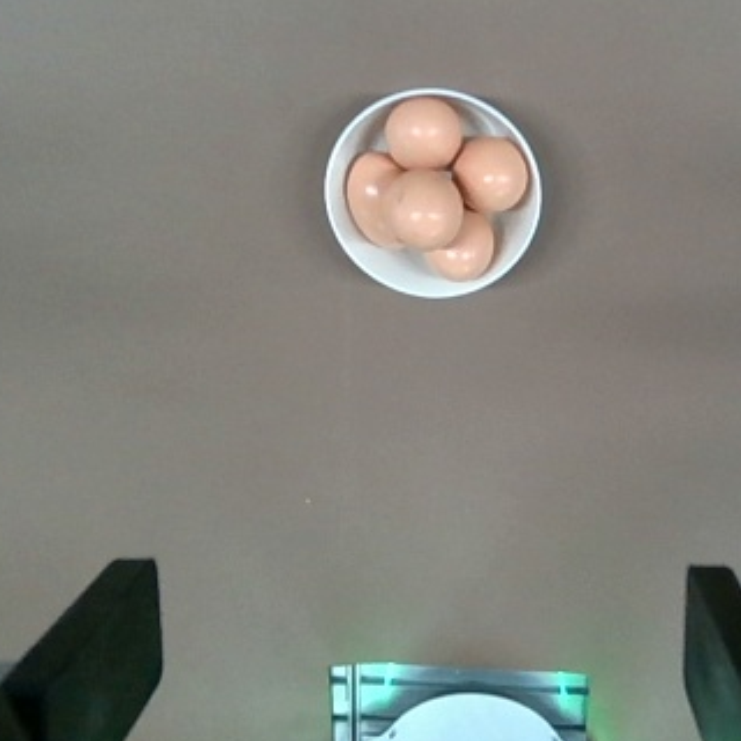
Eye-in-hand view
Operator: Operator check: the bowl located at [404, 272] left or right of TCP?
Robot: left
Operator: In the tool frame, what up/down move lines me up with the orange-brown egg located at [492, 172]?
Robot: up by 6.8 cm
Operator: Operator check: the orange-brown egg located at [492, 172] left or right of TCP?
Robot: right
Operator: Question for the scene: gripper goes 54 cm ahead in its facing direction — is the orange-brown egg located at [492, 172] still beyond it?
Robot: no
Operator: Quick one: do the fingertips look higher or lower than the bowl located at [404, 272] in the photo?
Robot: lower
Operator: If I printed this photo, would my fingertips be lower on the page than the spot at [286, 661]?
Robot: no
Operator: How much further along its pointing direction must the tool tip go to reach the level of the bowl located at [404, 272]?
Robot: approximately 36.2 cm
